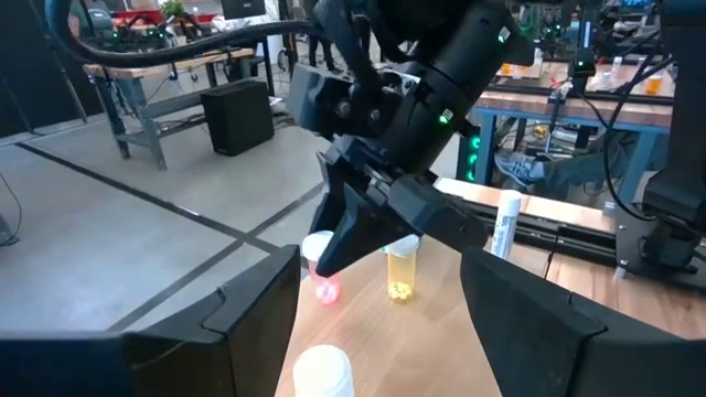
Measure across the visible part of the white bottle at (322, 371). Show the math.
True span ~ 3.1 cm
Edges: (293, 371), (351, 371)
Span in pixels = 351 - 293 = 58 px
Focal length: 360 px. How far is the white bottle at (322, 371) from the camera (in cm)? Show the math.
Distance = focal length * true span / span in pixels = 360 * 3.1 / 58 = 19.2 cm
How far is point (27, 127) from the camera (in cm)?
377.2
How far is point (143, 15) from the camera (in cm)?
331.4
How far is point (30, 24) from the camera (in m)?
3.60
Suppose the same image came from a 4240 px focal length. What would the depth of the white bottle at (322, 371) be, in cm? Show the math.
Distance = focal length * true span / span in pixels = 4240 * 3.1 / 58 = 226.6 cm
